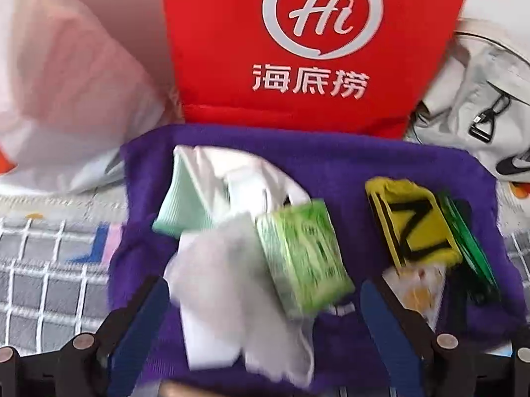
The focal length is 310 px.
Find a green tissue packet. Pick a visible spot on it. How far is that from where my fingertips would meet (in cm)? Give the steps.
Where the fingertips would meet: pixel (264, 279), depth ≈ 13.1 cm
Green tissue packet: pixel (298, 236), depth ≈ 20.5 cm
Ahead = object depth − fingertip depth = 20.5 − 13.1 = 7.4 cm
Right of the fingertips ≈ 2.3 cm
Down from the fingertips ≈ -1.0 cm
Distance = √(ahead² + right² + down²) = √(7.4² + 2.3² + (-1.0)²) = 7.8 cm
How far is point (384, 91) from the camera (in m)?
0.243
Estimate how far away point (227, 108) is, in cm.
26.6
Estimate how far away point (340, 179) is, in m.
0.287
